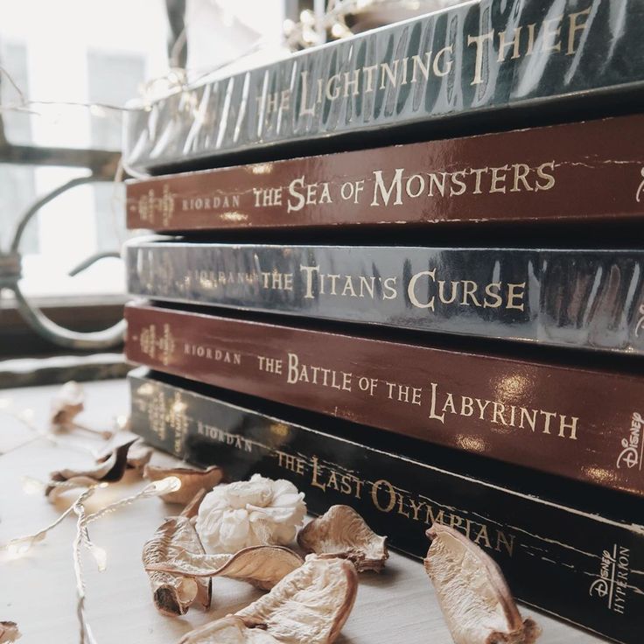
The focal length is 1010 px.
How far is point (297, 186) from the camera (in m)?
0.30
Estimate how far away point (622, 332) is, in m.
0.23
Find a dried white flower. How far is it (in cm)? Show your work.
Pixel: (250, 514)
Opposite edges: (196, 527), (304, 502)
Size in the image = √((304 − 196)² + (527 − 502)²) = 111 px
True size ≈ 3.1 cm
Depth = focal length × true size / size in the image = 1010 × 3.1 / 111 = 28.2 cm
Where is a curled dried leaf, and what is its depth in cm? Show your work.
Pixel: (238, 565)
Opposite edges: (147, 569), (303, 562)
Size in the image = √((303 − 147)² + (569 − 562)²) = 156 px
True size ≈ 3.9 cm
Depth = focal length × true size / size in the image = 1010 × 3.9 / 156 = 25.2 cm
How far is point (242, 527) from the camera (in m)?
0.27
